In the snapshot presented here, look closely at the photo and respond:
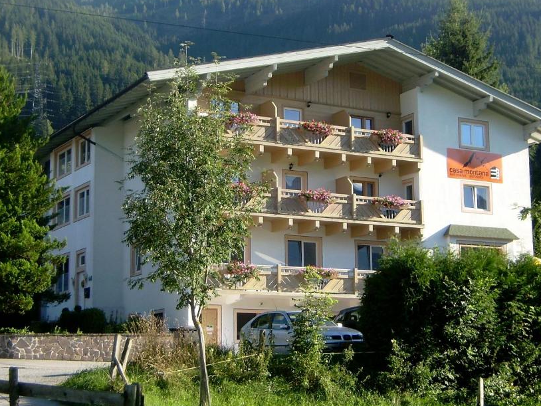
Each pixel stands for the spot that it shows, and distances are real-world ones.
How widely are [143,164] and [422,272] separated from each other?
285 inches

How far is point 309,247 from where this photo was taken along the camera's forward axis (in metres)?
37.2

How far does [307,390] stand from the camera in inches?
808

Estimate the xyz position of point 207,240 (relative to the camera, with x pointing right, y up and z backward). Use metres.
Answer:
(-1.42, -0.86, -19.75)

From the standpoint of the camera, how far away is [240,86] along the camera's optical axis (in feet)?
121

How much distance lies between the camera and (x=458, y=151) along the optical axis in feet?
131

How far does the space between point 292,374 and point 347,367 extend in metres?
1.51

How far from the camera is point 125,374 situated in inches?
832

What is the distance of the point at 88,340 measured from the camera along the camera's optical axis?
28.8 metres

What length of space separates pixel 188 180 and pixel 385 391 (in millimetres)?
6771

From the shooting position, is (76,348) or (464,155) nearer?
(76,348)

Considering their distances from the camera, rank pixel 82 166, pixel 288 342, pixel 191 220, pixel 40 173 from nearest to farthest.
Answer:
pixel 191 220, pixel 288 342, pixel 40 173, pixel 82 166

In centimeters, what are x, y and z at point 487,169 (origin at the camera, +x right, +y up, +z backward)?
(1014, 158, -4033)

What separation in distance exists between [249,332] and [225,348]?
1.04 meters

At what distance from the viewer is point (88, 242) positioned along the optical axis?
39652mm

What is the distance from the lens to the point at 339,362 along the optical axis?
2231 centimetres

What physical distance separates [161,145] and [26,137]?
50.9ft

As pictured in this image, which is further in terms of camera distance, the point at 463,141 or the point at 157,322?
the point at 463,141

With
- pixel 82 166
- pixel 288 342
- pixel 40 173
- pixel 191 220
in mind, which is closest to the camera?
pixel 191 220

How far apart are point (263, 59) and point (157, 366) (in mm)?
16793

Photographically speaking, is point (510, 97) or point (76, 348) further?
point (510, 97)

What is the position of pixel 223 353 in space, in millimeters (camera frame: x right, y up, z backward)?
(-1237, -3970, -23057)

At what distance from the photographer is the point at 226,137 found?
20.6 metres
